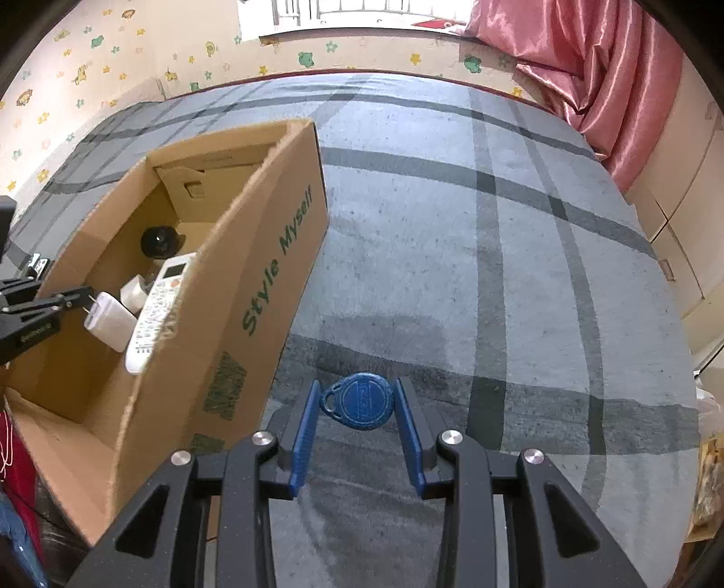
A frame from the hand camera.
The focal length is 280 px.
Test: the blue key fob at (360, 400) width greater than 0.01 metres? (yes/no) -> Yes.
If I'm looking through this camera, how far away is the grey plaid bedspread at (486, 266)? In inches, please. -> About 9.6 inches.
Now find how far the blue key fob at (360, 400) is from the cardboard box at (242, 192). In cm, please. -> About 11.7 centimetres.
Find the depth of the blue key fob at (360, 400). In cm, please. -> About 11.8 centimetres.
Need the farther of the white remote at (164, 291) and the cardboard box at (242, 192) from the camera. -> The white remote.
